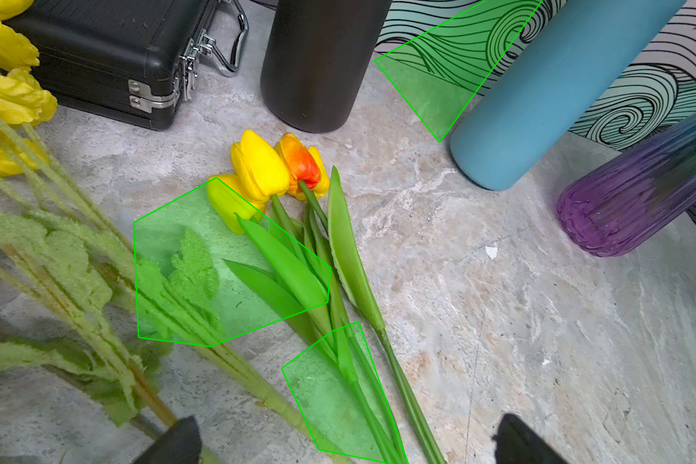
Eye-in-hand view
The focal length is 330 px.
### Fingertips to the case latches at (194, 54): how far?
Approximately 31.0 cm.

